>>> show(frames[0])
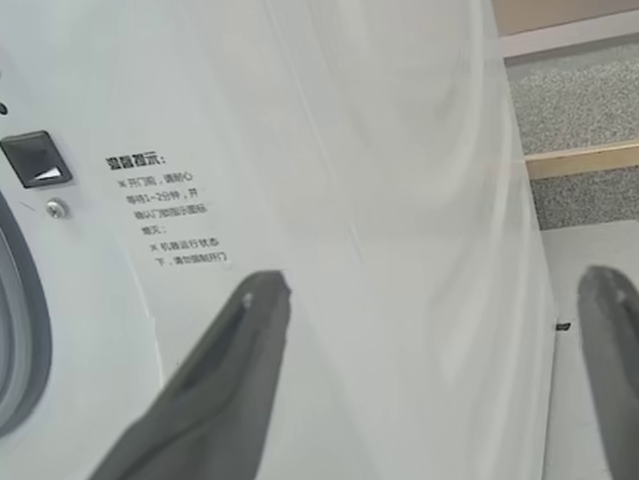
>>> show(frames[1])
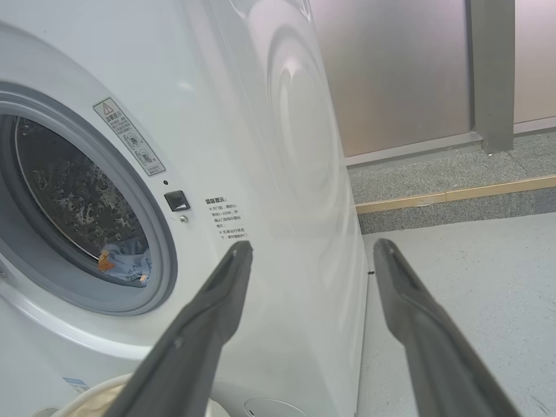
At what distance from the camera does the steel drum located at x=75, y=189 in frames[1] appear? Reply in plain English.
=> The z-distance from the camera to the steel drum located at x=75, y=189 in frames[1] is 589 millimetres.
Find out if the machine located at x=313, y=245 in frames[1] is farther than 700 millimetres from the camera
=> Nope
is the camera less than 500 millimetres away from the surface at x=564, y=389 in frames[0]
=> Nope
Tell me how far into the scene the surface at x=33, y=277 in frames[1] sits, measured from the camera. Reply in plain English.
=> Looking through the camera, the surface at x=33, y=277 in frames[1] is about 518 millimetres away.
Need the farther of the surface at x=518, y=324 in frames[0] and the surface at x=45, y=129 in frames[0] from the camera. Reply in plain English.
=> From the camera's viewpoint, the farther of the surface at x=518, y=324 in frames[0] and the surface at x=45, y=129 in frames[0] is the surface at x=518, y=324 in frames[0].
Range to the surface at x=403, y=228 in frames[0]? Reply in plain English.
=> Seen from the camera, the surface at x=403, y=228 in frames[0] lies at a depth of 383 millimetres.
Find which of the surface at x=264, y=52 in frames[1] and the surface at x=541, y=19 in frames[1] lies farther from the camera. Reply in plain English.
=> Of the pair the surface at x=264, y=52 in frames[1] and the surface at x=541, y=19 in frames[1], the one farther out is the surface at x=541, y=19 in frames[1].
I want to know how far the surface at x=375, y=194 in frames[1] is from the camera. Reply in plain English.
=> The z-distance from the camera to the surface at x=375, y=194 in frames[1] is 1005 millimetres.
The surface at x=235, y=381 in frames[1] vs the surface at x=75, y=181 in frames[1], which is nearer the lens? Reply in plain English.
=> When the surface at x=235, y=381 in frames[1] and the surface at x=75, y=181 in frames[1] are compared by distance to the camera, the closer is the surface at x=235, y=381 in frames[1].
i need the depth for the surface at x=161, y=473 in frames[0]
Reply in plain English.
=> The camera sees the surface at x=161, y=473 in frames[0] at a depth of 79 millimetres.
